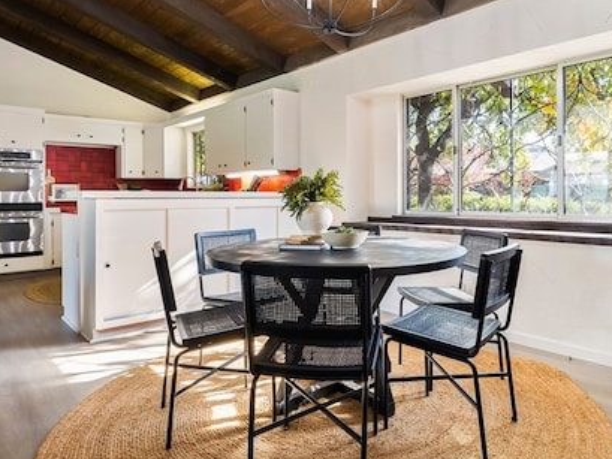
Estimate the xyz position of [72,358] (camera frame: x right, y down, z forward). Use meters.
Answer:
(-1.52, 0.84, 3.35)

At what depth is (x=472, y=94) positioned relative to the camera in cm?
386

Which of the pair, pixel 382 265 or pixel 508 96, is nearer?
pixel 382 265

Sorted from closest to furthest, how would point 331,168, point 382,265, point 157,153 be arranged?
point 382,265 → point 331,168 → point 157,153

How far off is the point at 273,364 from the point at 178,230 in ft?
8.06

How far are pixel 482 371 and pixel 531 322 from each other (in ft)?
2.19

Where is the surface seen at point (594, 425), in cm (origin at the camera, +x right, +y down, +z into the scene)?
(132, 89, 206)

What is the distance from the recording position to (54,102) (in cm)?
703

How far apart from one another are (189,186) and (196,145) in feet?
4.82

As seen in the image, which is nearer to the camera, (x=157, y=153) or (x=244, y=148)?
(x=244, y=148)

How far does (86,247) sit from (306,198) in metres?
2.17

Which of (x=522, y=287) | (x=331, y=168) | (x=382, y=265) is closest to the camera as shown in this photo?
(x=382, y=265)

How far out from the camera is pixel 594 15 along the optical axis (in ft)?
8.49

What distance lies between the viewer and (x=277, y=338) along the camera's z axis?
1771 mm

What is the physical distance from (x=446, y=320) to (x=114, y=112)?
6.84 meters

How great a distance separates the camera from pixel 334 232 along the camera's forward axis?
2304 millimetres

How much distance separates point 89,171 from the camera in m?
7.58

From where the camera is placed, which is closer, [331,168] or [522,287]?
[522,287]

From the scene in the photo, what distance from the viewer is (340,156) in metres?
4.58

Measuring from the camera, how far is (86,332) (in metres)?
3.80

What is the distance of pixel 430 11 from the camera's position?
3.44m

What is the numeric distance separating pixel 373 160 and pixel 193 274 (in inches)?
80.1

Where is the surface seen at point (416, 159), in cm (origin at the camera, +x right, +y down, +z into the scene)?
(109, -69, 440)
